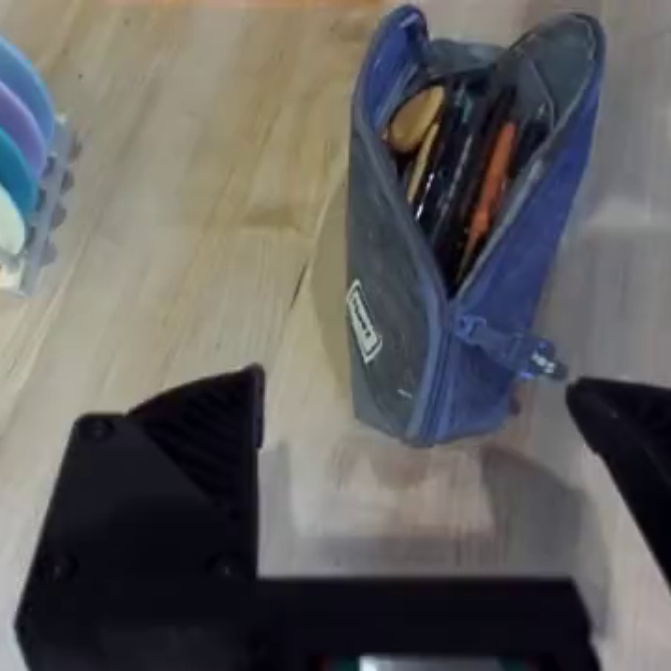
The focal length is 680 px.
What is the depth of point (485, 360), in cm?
29.9
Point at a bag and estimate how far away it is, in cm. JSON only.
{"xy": [446, 345], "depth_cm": 28.4}
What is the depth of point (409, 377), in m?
0.30
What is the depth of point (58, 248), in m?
0.42
